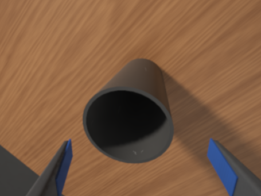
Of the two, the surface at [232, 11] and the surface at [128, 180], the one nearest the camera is the surface at [232, 11].
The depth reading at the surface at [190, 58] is 22.9 centimeters.
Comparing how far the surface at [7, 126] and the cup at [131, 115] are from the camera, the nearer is the cup at [131, 115].
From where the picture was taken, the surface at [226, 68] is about 22.8 centimeters away.
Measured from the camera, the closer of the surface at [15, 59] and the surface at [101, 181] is the surface at [15, 59].
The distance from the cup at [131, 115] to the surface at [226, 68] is 11.5 centimeters.
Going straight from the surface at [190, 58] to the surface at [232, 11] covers 6.0 centimeters.
